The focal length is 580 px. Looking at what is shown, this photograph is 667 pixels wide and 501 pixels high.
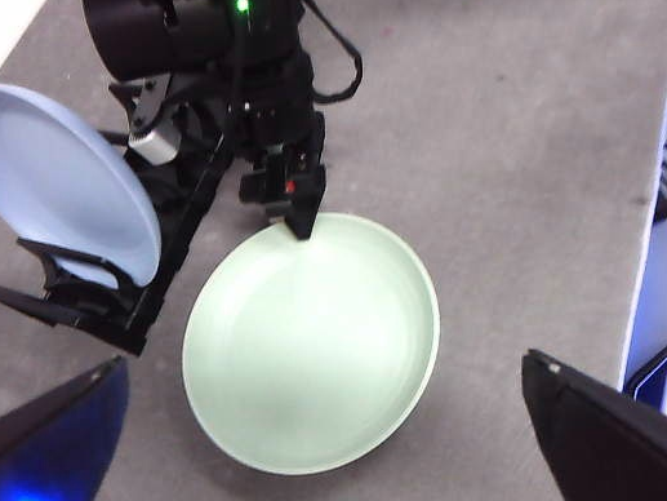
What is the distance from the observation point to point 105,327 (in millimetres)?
472

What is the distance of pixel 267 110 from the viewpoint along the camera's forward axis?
0.40 metres

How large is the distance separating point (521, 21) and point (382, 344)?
319 millimetres

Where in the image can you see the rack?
(74, 306)

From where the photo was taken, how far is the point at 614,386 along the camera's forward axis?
37.4cm

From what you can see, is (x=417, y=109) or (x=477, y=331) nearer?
(x=477, y=331)

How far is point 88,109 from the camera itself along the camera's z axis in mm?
674

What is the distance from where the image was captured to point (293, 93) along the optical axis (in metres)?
0.39

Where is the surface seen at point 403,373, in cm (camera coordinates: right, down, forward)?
(4.9, 8.7, 41.2)

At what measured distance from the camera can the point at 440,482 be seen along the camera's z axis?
1.251ft

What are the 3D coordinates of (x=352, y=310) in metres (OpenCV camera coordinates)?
(0.015, 0.046, 0.449)

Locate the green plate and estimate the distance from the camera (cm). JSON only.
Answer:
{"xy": [311, 345], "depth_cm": 45.0}

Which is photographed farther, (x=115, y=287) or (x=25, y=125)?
(x=115, y=287)

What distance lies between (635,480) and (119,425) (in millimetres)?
93

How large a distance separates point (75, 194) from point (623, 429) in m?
0.49

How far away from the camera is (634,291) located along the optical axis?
0.40 metres

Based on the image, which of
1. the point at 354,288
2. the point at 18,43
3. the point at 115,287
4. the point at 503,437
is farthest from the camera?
the point at 18,43

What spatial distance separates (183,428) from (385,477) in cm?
16.7

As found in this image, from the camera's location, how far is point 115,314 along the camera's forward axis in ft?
1.64
